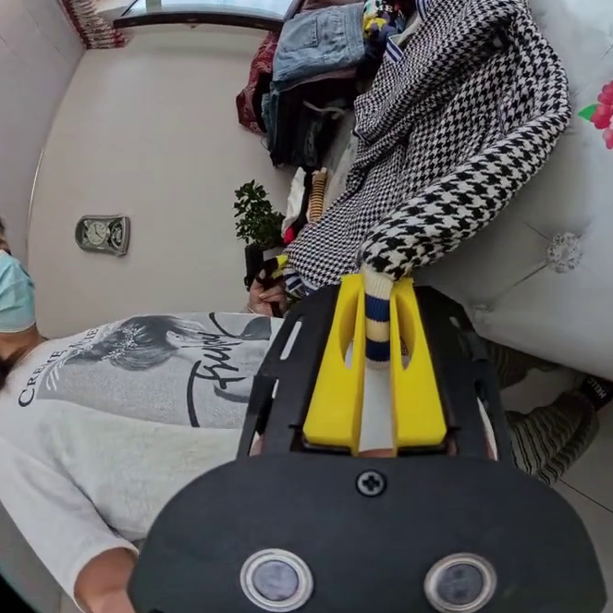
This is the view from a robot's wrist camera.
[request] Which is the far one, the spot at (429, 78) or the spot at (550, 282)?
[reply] spot at (429, 78)
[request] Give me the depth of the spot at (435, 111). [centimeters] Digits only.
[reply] 32.5
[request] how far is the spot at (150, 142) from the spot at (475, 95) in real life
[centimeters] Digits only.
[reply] 249.9
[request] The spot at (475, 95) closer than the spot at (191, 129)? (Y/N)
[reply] Y.
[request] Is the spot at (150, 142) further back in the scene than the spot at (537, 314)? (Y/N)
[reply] Y.
